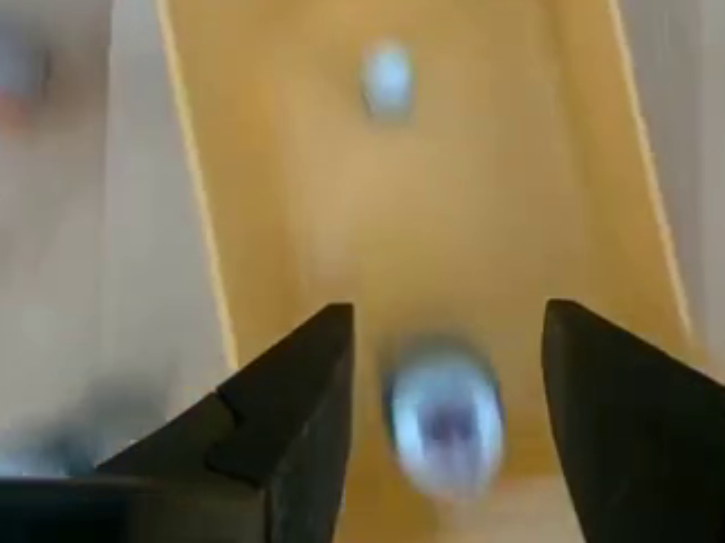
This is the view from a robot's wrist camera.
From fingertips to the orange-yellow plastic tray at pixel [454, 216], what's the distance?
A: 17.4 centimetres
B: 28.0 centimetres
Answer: A
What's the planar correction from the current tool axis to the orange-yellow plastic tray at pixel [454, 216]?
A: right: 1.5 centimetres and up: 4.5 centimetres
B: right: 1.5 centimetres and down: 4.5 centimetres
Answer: B
